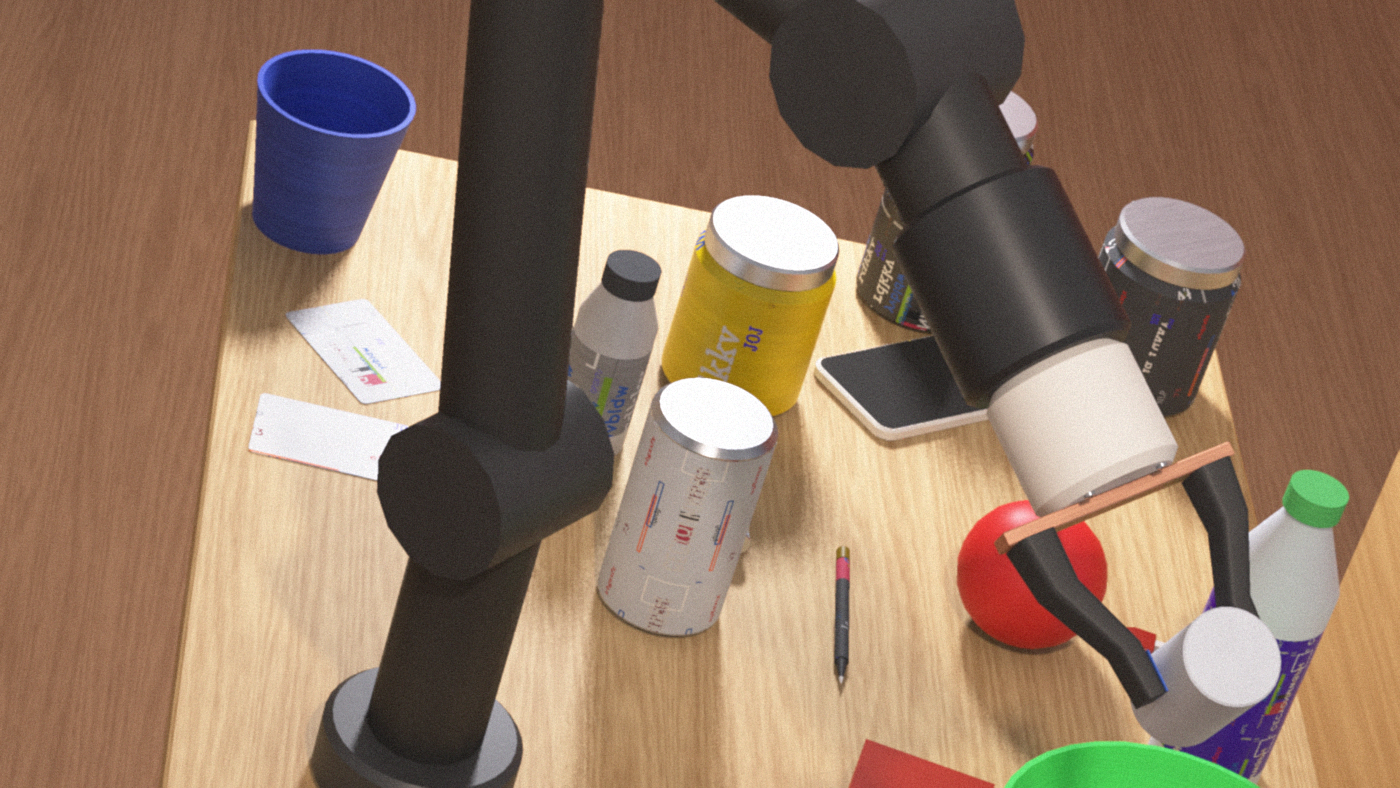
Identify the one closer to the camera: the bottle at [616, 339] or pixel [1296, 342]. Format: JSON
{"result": "bottle at [616, 339]"}
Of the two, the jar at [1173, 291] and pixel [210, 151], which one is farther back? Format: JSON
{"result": "pixel [210, 151]"}
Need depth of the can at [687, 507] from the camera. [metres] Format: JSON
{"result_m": 1.95}
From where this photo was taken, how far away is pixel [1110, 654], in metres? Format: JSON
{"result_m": 1.55}
